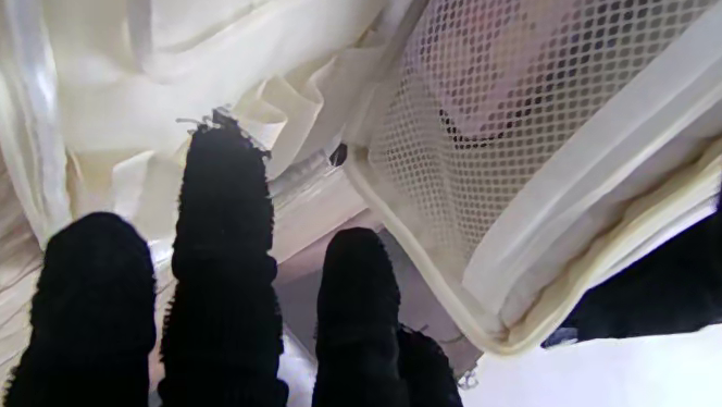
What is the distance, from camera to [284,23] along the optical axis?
170 millimetres

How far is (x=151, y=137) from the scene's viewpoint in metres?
0.17

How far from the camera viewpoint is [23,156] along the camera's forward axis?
13.0 centimetres

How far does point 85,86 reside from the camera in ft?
0.45

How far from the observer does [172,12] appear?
0.14m

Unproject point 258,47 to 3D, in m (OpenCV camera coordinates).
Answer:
(-0.030, -0.046, 0.172)

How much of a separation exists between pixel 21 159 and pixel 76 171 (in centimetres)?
2.3

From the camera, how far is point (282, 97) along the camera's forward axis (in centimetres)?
19.3

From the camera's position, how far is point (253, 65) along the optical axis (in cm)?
17.8

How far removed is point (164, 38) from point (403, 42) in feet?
0.34

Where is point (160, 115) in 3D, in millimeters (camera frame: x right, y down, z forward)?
(-57, -25, 164)

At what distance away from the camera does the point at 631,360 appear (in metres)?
0.76
